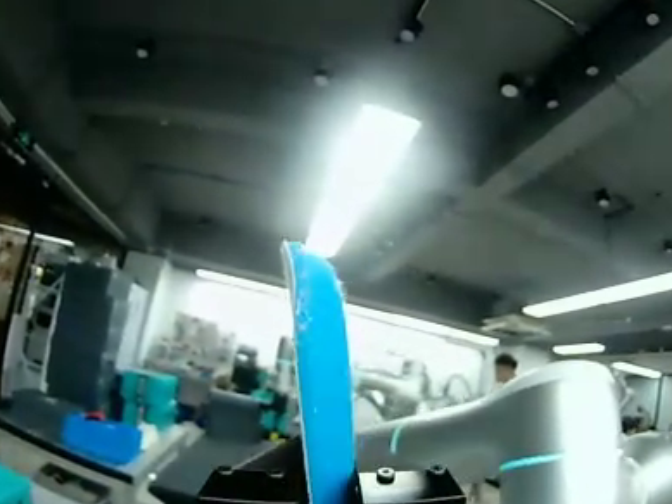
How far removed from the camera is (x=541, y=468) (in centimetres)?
21.8

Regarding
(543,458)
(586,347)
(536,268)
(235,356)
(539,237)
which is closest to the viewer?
(543,458)

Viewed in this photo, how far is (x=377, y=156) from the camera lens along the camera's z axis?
2177 mm

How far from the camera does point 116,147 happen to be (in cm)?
340.1

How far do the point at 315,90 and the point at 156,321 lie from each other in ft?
11.696

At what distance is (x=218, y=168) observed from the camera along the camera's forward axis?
347.8 cm

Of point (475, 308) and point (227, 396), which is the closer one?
point (227, 396)

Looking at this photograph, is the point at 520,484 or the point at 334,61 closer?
the point at 520,484

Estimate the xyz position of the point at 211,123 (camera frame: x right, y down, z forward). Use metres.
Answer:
(-1.031, -1.118, 2.843)

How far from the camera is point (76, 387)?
1.425 metres

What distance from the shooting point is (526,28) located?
1.550 m

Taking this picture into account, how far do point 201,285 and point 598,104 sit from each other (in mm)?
4671

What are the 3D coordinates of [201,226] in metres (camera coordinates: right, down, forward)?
(-1.824, -0.378, 4.750)

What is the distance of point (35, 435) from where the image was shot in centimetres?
96.8

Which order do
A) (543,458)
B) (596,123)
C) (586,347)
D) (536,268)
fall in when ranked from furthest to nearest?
(586,347) > (536,268) > (596,123) > (543,458)

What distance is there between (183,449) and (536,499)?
1773 millimetres

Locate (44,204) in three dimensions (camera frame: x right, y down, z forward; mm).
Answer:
(-3720, -780, 3579)

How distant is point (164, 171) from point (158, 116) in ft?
3.381

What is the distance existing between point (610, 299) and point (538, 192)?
1337 millimetres

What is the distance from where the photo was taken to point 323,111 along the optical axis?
259.4cm

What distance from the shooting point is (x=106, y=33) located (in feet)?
6.617

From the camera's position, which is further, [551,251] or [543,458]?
[551,251]

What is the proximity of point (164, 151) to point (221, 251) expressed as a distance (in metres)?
1.690
